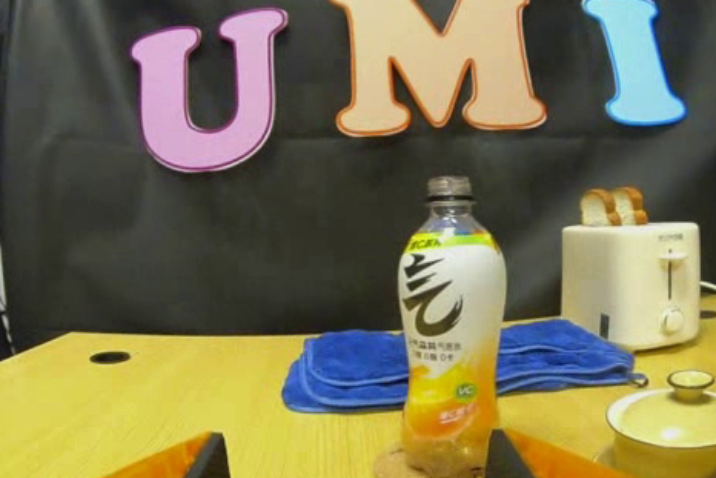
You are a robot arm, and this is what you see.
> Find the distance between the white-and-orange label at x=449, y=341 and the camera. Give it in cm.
Roughly 24.9 cm.
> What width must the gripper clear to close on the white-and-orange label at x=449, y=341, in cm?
Roughly 4.9 cm.
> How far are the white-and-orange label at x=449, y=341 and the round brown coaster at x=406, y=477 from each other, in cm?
Roughly 10.9 cm.
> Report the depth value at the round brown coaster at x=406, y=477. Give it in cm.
Roughly 26.7 cm.
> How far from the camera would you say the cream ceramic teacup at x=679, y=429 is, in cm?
Roughly 19.5 cm.
